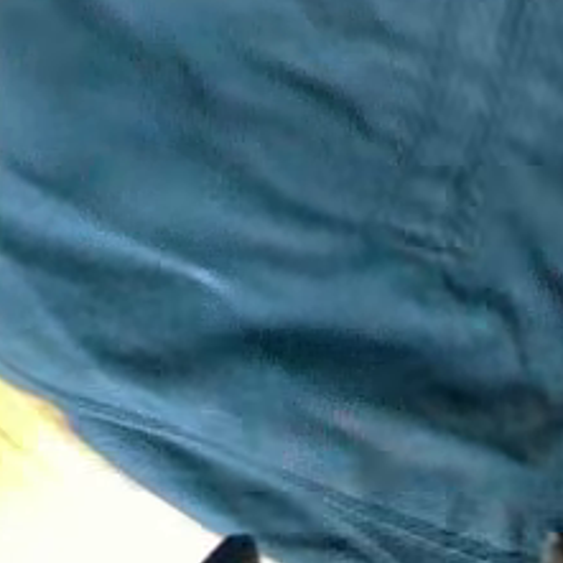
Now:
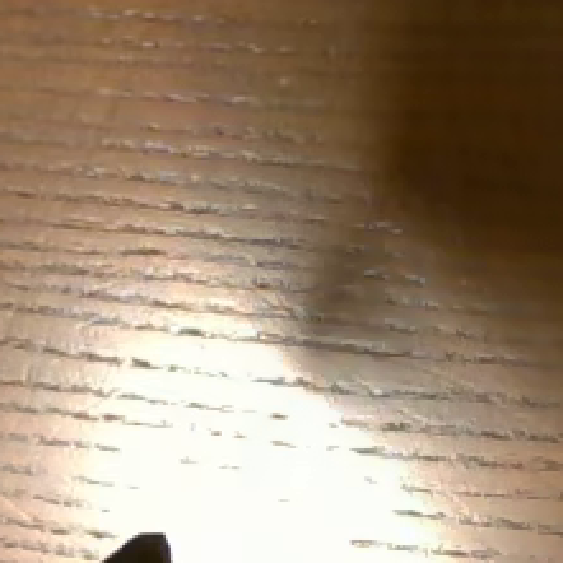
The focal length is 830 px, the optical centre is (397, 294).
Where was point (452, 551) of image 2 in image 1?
out of view
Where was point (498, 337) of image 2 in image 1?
out of view
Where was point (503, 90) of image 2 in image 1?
out of view
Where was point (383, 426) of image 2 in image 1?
out of view
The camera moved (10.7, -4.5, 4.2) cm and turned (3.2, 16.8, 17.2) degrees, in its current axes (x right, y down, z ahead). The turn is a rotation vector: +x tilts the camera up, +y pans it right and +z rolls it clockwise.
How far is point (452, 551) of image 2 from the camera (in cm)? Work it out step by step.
In image 1: out of view, so can't triangulate
Estimated depth ≈ 13.2 cm
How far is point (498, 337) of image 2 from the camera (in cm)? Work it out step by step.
In image 1: out of view, so can't triangulate
Estimated depth ≈ 12.3 cm
